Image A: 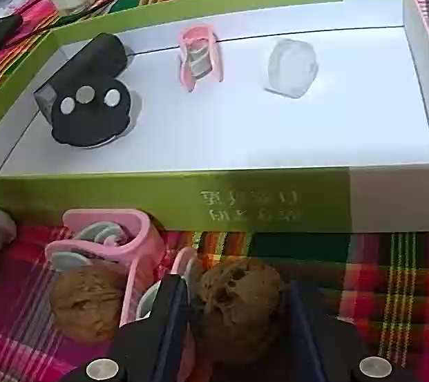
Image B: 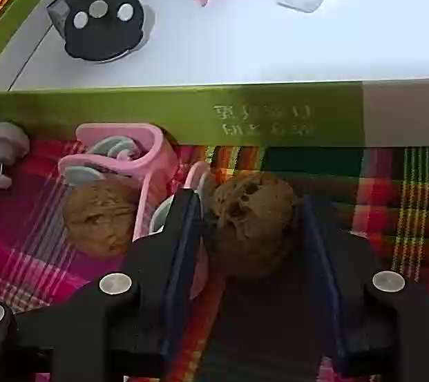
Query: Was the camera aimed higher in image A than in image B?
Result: yes
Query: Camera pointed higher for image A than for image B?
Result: yes
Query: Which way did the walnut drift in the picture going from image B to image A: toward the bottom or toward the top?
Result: toward the bottom
